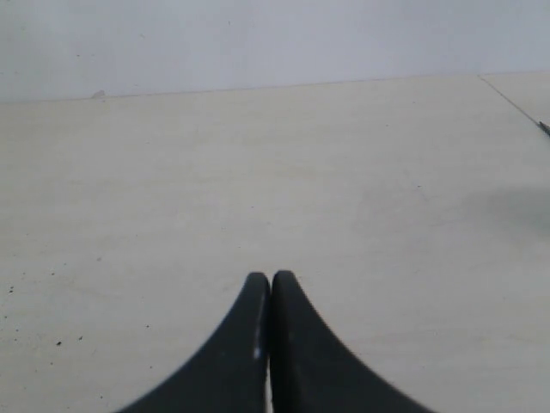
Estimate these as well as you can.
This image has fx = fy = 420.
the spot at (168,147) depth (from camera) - 52.9 cm
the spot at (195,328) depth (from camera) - 30.4 cm
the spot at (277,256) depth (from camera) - 36.0 cm
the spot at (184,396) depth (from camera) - 6.2 cm
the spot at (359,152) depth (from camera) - 49.0 cm
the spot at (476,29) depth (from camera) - 61.1 cm
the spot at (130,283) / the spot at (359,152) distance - 28.6 cm
